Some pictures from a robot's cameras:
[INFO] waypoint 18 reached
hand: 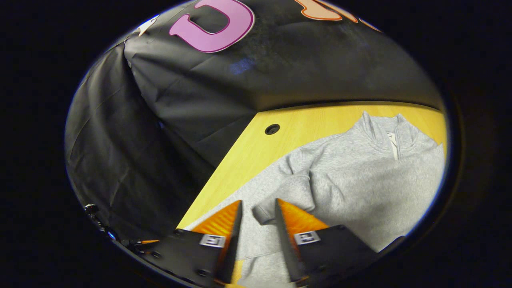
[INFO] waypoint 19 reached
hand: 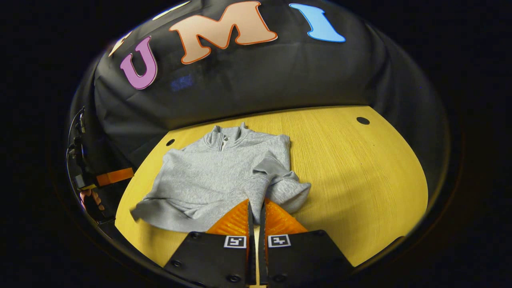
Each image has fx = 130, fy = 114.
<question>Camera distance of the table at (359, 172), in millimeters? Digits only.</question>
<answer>215</answer>
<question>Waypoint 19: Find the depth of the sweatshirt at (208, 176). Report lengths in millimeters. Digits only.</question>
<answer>291</answer>
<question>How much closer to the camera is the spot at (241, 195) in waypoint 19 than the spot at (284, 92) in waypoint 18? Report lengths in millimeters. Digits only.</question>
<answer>220</answer>
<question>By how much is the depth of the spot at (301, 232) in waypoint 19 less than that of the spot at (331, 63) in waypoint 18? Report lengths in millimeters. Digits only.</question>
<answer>156</answer>
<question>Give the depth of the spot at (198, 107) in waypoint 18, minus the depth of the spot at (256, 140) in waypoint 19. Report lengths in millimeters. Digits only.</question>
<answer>100</answer>
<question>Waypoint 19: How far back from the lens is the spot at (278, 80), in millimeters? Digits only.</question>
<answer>412</answer>
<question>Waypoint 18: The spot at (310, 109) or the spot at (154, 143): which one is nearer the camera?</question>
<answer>spot at (310, 109)</answer>
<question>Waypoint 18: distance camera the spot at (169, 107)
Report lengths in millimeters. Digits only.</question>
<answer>470</answer>
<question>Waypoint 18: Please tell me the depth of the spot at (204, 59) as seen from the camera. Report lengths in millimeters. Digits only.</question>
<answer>290</answer>
